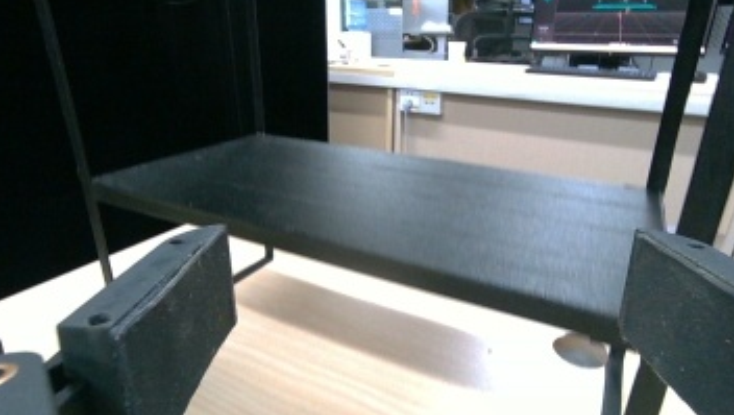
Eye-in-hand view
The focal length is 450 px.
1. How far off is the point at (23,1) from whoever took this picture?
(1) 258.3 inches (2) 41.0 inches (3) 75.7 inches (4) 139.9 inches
2
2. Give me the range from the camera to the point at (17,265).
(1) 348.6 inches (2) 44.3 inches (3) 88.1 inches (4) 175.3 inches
2
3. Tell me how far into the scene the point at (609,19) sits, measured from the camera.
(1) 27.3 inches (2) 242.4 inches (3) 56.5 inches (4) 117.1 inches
3
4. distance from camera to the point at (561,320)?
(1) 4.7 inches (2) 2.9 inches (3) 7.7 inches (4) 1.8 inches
3
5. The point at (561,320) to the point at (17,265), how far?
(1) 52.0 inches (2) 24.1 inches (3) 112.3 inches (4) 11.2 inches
1
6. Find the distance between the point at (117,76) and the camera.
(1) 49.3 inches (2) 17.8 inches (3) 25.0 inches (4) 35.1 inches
1
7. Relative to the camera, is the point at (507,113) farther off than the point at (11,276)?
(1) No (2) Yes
2
